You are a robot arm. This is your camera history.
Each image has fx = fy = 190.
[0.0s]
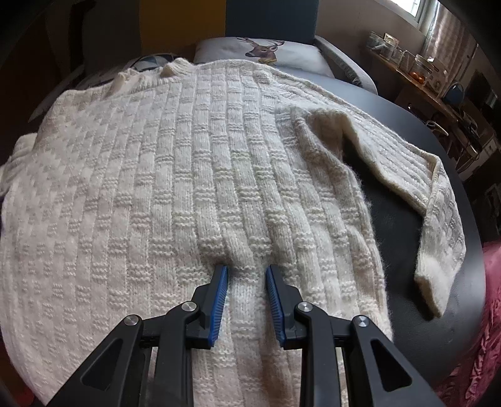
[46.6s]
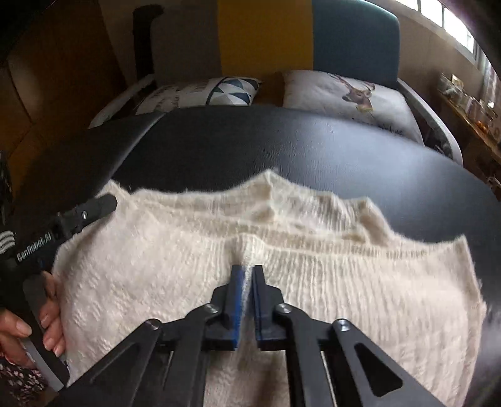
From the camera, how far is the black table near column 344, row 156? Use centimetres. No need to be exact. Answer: 22
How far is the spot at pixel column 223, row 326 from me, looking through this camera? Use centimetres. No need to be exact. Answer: 7
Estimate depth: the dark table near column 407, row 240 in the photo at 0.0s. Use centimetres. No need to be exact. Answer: 14
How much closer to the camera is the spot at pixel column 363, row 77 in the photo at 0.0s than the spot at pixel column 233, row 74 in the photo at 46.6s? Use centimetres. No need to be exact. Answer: 31
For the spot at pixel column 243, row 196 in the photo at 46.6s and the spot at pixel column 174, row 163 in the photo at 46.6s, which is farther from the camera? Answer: spot at pixel column 174, row 163 in the photo at 46.6s
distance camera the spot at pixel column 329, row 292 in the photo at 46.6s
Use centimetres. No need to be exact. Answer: 12
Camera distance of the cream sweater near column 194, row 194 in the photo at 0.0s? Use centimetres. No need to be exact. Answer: 13
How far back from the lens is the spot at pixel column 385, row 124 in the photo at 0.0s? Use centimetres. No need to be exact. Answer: 23
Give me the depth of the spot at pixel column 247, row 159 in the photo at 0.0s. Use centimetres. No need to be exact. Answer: 15
